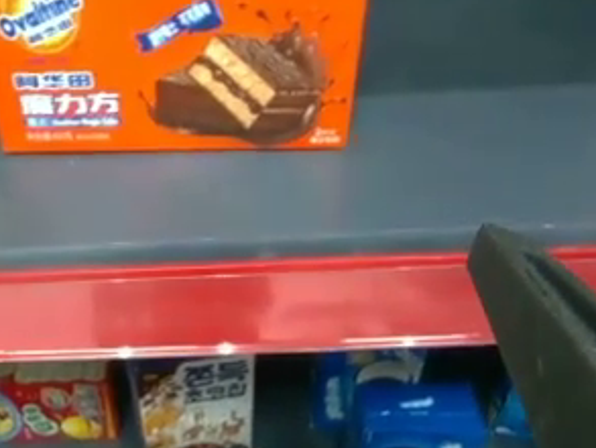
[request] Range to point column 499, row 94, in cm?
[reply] 41.0 cm
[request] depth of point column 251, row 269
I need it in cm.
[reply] 26.1 cm
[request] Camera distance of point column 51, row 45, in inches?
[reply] 11.2 in
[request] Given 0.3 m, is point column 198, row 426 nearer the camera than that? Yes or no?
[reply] No
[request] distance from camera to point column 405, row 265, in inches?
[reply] 10.7 in
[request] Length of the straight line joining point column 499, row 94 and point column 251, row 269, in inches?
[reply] 8.5 in
